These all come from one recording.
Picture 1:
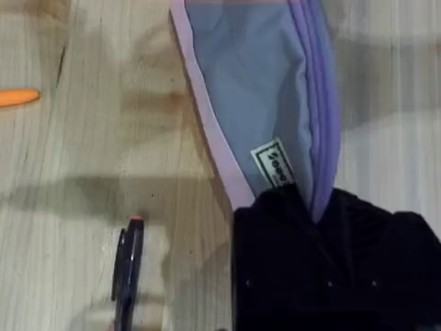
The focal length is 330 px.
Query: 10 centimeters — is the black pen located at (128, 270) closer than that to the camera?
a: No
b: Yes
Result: a
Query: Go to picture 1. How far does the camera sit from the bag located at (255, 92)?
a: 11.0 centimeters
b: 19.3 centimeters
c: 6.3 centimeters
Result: b
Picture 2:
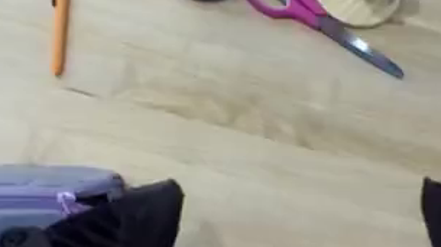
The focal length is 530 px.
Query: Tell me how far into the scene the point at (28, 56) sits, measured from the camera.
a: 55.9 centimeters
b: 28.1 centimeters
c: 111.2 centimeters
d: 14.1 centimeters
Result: a
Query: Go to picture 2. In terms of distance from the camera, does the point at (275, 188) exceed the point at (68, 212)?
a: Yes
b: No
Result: a
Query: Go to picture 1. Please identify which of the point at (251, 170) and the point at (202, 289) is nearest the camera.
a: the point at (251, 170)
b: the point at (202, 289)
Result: a
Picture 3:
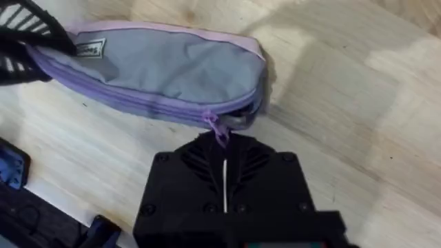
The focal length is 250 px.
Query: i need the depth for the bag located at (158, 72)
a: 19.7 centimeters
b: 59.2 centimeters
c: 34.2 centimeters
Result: a
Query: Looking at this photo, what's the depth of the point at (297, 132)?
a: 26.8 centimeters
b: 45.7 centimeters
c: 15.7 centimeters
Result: a
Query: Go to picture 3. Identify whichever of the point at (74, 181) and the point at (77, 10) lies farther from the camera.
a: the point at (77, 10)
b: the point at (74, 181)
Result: b
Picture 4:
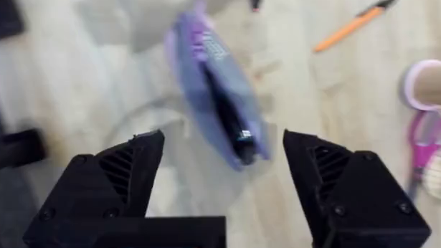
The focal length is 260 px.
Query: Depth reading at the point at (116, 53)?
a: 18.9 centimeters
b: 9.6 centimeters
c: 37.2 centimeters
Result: c
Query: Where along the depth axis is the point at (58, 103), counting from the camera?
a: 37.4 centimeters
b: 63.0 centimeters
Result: a
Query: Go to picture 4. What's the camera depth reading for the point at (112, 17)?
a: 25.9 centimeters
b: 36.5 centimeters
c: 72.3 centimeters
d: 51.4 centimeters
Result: b
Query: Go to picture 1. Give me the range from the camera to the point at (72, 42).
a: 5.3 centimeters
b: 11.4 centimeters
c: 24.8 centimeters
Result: c
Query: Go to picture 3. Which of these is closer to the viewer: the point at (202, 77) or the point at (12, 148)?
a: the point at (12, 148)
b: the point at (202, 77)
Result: b
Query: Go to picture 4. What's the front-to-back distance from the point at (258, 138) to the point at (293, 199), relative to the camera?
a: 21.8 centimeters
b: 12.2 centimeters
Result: b
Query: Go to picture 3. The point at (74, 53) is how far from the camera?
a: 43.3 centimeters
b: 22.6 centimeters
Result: b
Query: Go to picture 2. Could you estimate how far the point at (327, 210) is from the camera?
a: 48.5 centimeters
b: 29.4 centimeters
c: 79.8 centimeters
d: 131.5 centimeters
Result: a
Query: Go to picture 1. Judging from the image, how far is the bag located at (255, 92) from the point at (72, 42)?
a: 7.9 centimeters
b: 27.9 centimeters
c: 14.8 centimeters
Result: c
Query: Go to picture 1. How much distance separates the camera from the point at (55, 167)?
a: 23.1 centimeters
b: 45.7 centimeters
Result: a
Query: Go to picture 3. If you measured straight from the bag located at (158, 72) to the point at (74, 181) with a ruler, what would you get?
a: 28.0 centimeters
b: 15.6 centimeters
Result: a
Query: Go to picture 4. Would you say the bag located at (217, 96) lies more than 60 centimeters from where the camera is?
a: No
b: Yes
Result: a
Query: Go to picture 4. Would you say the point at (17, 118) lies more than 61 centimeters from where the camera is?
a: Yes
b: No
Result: b
